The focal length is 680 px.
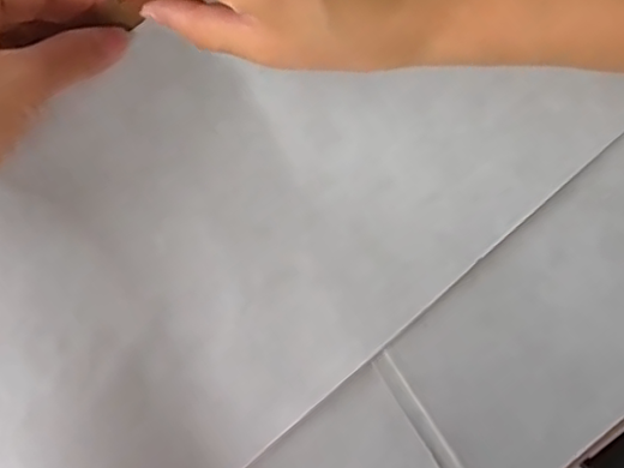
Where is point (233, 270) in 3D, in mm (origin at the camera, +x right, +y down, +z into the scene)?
(-33, 14, 302)

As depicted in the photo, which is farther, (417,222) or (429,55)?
(417,222)

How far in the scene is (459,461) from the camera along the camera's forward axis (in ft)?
0.94

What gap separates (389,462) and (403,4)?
0.612 feet

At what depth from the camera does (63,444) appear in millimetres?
306

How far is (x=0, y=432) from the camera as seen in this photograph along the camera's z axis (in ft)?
1.00

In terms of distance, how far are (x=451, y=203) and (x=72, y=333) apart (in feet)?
0.56

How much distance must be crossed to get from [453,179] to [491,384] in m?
0.09

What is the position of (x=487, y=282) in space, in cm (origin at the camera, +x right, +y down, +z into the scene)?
(7.6, 2.0, 29.7)

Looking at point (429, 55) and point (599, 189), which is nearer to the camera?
point (429, 55)

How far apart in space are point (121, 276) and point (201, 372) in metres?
0.05

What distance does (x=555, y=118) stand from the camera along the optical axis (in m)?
0.29

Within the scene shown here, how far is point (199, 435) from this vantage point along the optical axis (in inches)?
11.84

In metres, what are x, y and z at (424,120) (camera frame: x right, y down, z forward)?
(0.050, -0.051, 0.296)

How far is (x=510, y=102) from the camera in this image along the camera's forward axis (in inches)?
11.50

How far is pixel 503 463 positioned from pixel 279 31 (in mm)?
194

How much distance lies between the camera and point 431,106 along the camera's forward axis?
29.6 cm

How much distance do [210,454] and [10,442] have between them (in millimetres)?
82

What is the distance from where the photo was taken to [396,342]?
29.2cm

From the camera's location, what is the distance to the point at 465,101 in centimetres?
29.4

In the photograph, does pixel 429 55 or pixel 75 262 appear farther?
pixel 75 262
